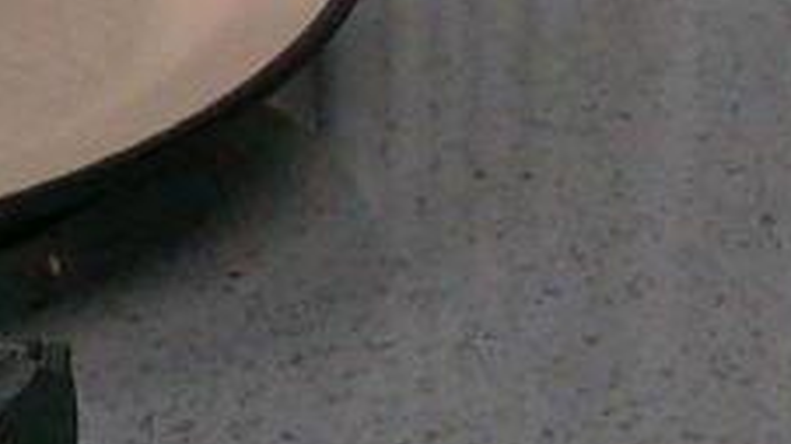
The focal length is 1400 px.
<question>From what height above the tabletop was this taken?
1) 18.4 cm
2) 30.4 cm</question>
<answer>1) 18.4 cm</answer>
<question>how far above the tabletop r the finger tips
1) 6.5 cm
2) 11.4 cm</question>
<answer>2) 11.4 cm</answer>
